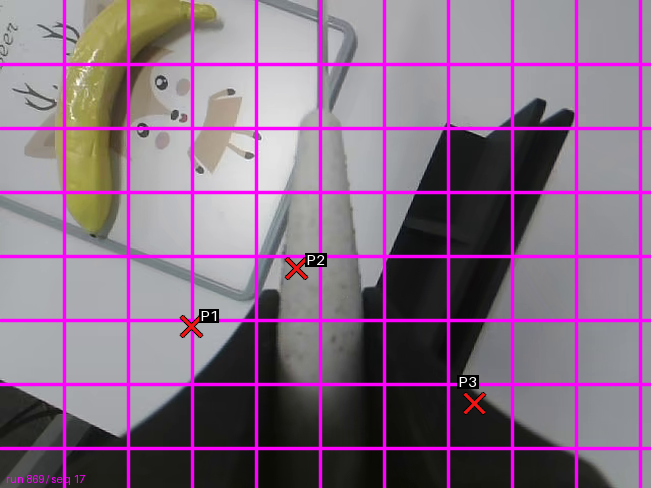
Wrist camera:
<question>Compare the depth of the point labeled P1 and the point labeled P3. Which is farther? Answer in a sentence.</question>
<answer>Of the point labeled P1 and the point labeled P3, the camera is farther from the point labeled P1.</answer>
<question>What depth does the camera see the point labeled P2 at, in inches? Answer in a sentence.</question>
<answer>As far as I can tell, the point labeled P2 is 4.1 inches from the camera.</answer>
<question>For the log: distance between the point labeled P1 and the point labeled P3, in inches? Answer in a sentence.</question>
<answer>The point labeled P1 and the point labeled P3 are 13.3 inches apart.</answer>
